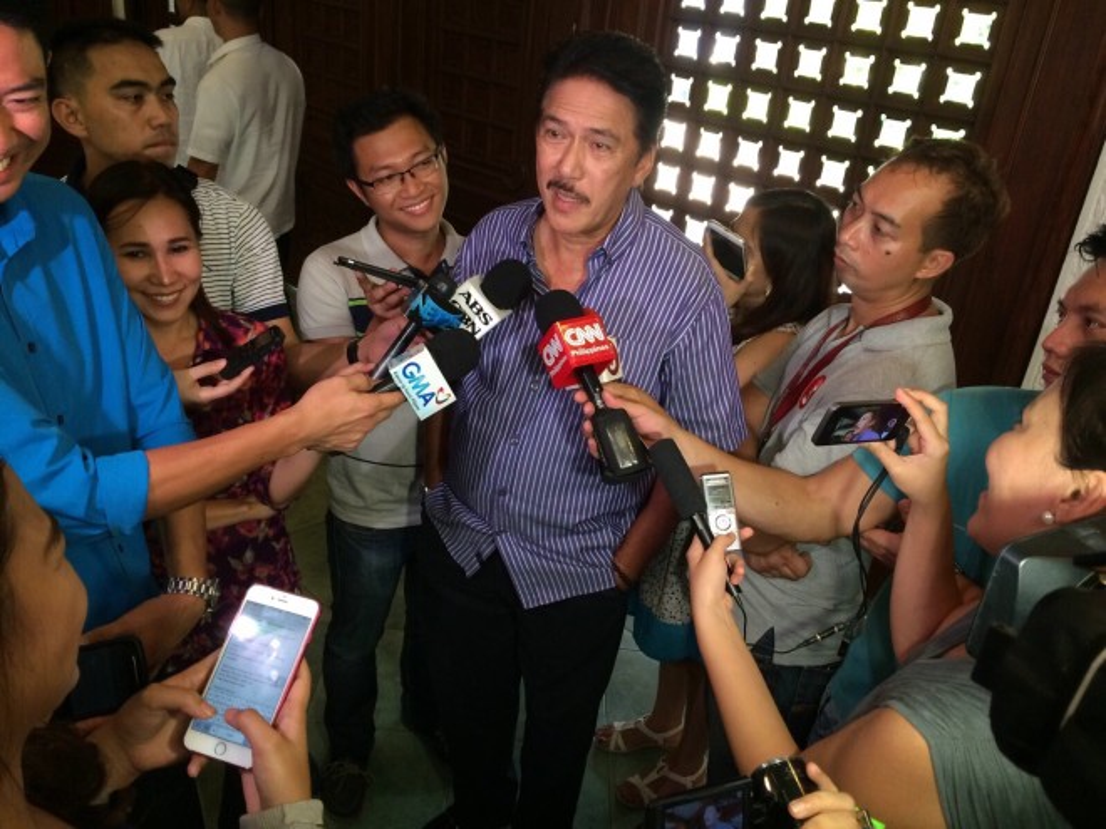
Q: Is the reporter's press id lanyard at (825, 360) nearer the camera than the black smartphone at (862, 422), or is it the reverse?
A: The black smartphone.
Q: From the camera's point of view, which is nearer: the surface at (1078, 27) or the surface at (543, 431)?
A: The surface at (543, 431).
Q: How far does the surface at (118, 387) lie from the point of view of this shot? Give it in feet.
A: About 4.2 feet.
